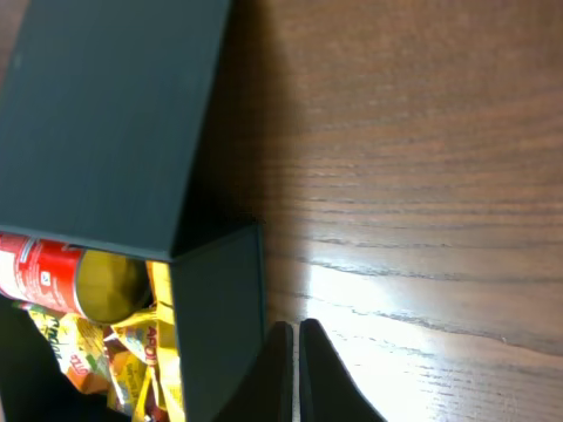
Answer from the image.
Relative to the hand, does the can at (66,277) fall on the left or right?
left
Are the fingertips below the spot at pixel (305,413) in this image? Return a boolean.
False
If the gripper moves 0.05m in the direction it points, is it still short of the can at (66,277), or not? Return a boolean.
True
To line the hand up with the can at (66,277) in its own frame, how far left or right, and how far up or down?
0.141m left; 0.065m down
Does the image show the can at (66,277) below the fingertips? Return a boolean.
False
